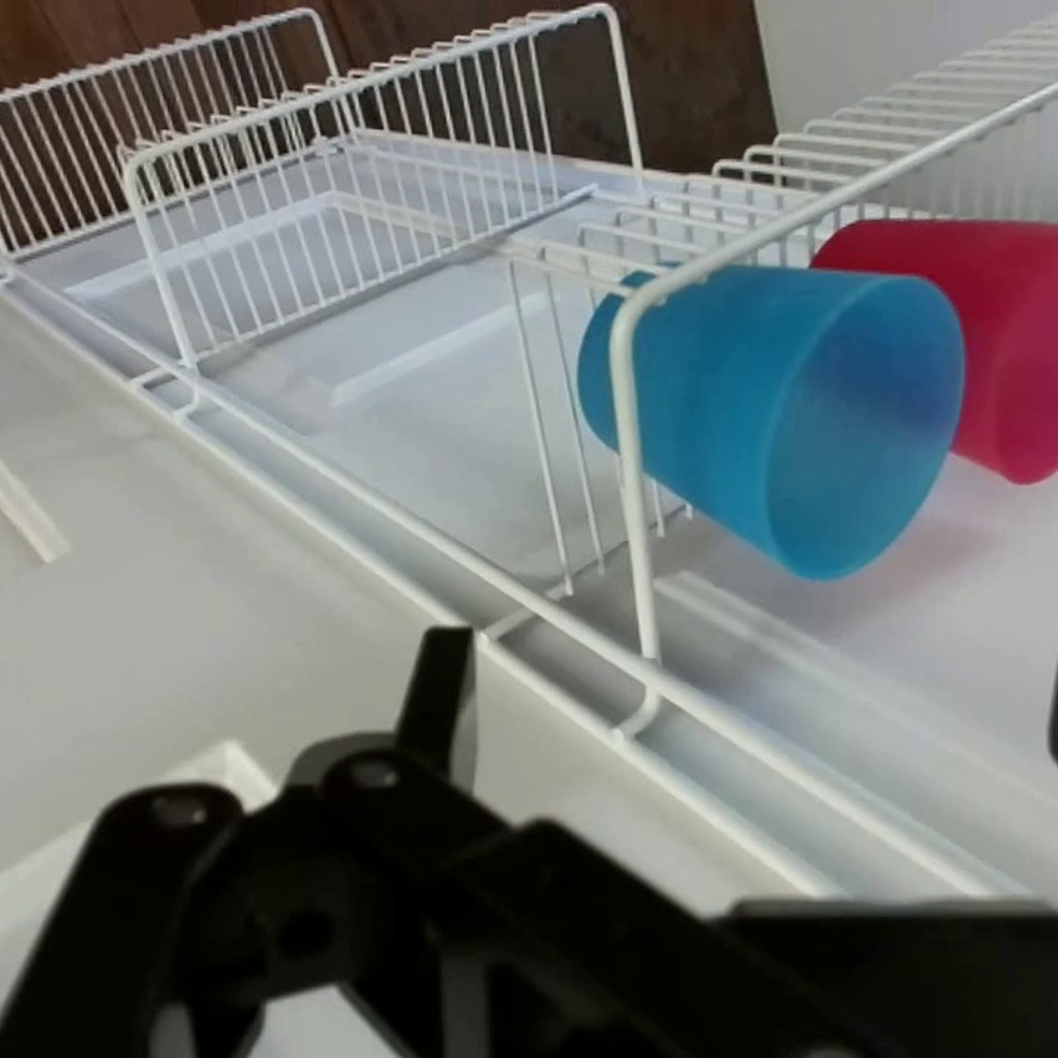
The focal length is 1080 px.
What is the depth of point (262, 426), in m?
0.474
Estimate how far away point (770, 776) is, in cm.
27.9
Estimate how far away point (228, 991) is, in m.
0.106
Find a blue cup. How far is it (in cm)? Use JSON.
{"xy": [798, 362], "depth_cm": 25.7}
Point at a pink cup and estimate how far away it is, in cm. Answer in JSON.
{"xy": [1039, 281], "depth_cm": 28.3}
